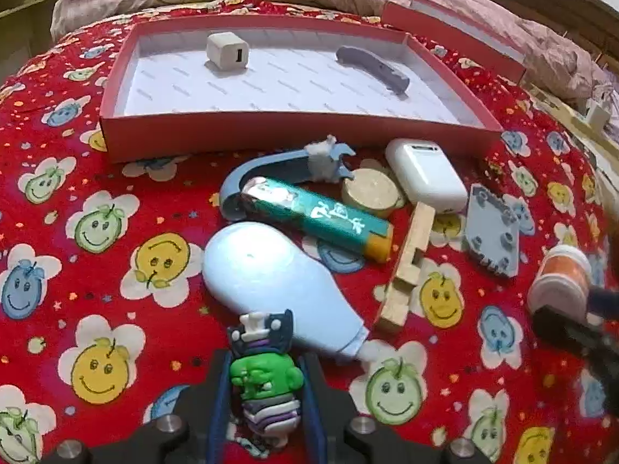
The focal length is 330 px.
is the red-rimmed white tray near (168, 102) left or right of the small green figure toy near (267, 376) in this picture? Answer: left
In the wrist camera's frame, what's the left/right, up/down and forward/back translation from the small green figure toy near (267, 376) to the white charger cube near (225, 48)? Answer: left by 3.0 centimeters; up by 20.9 centimeters; forward by 10.8 centimeters
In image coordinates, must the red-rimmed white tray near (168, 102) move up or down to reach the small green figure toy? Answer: down
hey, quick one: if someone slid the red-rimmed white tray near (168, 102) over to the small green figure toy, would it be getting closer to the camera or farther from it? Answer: closer
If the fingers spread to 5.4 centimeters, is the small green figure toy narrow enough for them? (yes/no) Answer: yes
